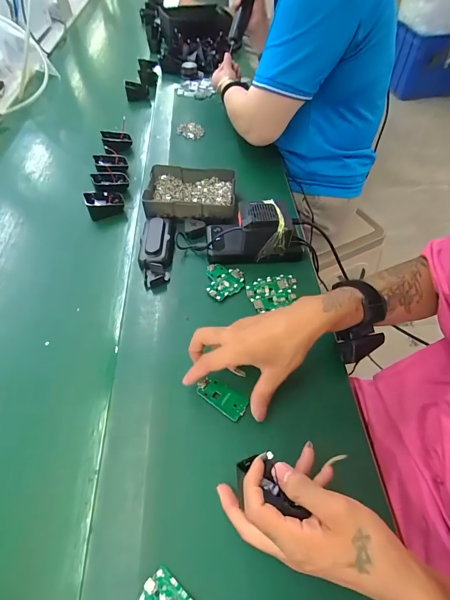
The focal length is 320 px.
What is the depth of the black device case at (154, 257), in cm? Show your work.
Opposite edges: (161, 217), (150, 289)
Actual size ≈ 11.8 cm
Apparent size = √((161 - 150)² + (289 - 217)²) = 73 px
Distance from the camera = focal length · actual size / apparent size = 320 · 11.8 / 73 = 51.7 cm
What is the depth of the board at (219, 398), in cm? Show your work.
Opposite edges: (198, 382), (243, 415)
Actual size ≈ 6.7 cm
Apparent size = √((243 - 198)² + (415 - 382)²) = 56 px
Distance from the camera = focal length · actual size / apparent size = 320 · 6.7 / 56 = 38.3 cm
